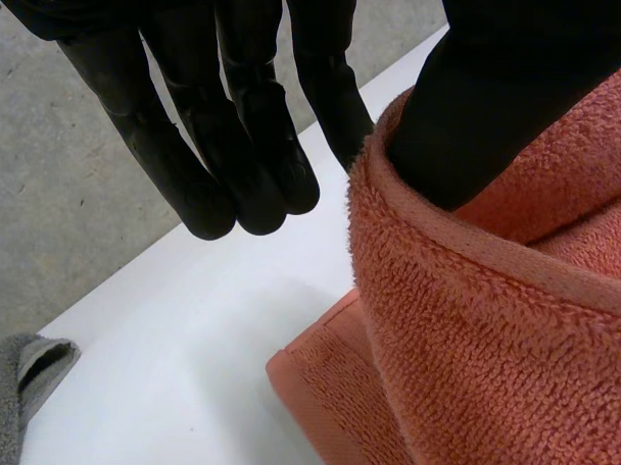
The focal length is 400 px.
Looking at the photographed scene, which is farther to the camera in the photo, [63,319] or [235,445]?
[63,319]

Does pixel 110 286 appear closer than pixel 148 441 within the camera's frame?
No

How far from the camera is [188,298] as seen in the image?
1.235ft

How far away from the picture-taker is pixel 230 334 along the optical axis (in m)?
0.301

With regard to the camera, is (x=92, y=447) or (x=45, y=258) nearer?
(x=92, y=447)

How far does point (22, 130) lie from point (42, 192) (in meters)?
0.075

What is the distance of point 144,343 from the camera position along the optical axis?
34.4 cm

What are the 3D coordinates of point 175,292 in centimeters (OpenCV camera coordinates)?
(-13.5, 6.0, 39.9)

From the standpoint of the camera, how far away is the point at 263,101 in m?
0.134

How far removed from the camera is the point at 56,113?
481mm

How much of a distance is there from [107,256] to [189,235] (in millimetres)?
128

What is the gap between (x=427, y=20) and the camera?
0.784 m

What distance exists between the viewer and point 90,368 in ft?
1.130

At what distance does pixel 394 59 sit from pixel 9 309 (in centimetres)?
72.9

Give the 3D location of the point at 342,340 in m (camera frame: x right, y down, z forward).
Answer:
(0.017, 0.056, 0.206)

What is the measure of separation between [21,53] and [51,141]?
99 millimetres

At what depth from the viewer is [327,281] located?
0.301 meters
